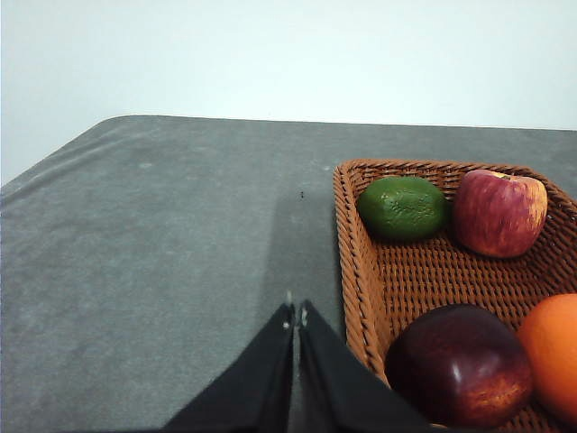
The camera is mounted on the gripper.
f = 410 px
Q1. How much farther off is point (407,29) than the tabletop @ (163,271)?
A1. 12.3 in

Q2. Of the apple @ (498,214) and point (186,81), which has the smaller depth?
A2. the apple @ (498,214)

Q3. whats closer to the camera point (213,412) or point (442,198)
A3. point (213,412)

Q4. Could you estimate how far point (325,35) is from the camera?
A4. 26.3 in

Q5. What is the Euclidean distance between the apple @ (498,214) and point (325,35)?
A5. 18.3 in

